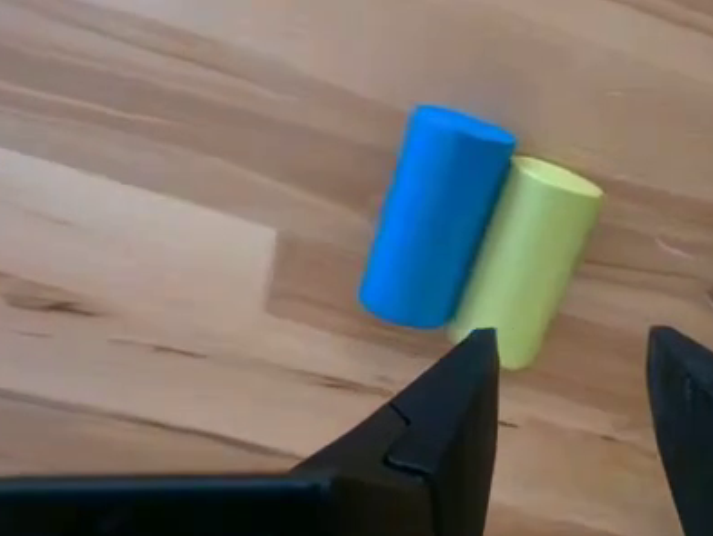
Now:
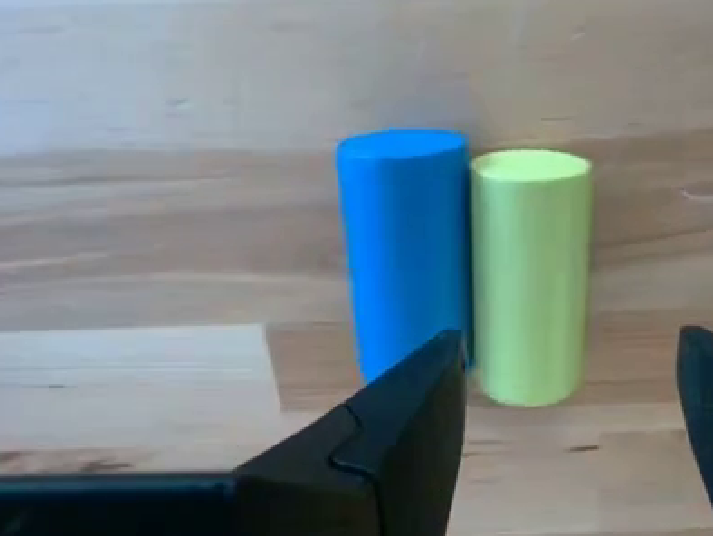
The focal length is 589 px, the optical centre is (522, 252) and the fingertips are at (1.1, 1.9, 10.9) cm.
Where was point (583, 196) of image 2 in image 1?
[590, 216]
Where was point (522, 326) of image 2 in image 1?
[509, 297]
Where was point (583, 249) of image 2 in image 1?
[574, 257]
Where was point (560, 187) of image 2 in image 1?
[579, 202]
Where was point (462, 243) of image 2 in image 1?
[488, 217]
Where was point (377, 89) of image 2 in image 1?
[457, 77]
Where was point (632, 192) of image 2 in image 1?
[621, 226]
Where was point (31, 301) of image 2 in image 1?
[73, 138]
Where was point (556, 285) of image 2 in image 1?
[545, 278]
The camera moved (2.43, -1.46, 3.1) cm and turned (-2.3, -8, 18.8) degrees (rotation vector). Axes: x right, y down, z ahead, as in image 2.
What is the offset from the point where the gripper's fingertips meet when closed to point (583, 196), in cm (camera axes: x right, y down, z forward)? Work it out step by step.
Same point in image 1: (590, 216)
Lens distortion: small
Corrected for the turn = (590, 216) rotated by (2.3, 8, -18.8) degrees = (654, 157)
Disparity in x = 654 - 583 = 71 px
Pixels from centre = 654 - 522 = 132 px
Depth = (focal length · move right - pixels from centre · move ahead) / disparity = (589 · 2.43 - 132 · 3.1) / 71 = (1431.27 - 409.2) / 71 = 1022.07 / 71 = 14.4 cm
Right of the camera = (x - centre x) · depth / focal length = (583 - 522) · 14.4 / 589 = 1.5 cm
Down from the camera = (y - centre y) · depth / focal length = (196 - 252) · 14.4 / 589 = -1.4 cm
Offset = (right, down, depth) - fingertips = (1.5, -1.4, 14.4) - (1.1, 1.9, 10.9) = (0.4, -3.3, 3.5) cm
Would the fingertips close on that exact spot? no
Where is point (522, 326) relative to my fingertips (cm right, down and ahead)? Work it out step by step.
Same point in image 1: (509, 297)
Lens distortion: small
Corrected for the turn = (509, 297) rotated by (2.3, 8, -18.8) degrees = (602, 262)
Disparity in x = 602 - 522 = 80 px
Pixels from centre = 602 - 522 = 80 px
Depth = (focal length · move right - pixels from centre · move ahead) / disparity = (589 · 2.43 - 80 · 3.1) / 80 = (1431.27 - 248) / 80 = 1183.27 / 80 = 14.8 cm
Right of the camera = (x - centre x) · depth / focal length = (522 - 522) · 14.8 / 589 = 0.0 cm
Down from the camera = (y - centre y) · depth / focal length = (326 - 252) · 14.8 / 589 = 1.9 cm
Offset = (right, down, depth) - fingertips = (0.0, 1.9, 14.8) - (1.1, 1.9, 10.9) = (-1.1, 0.0, 3.9) cm
Would the fingertips close on that exact spot? no
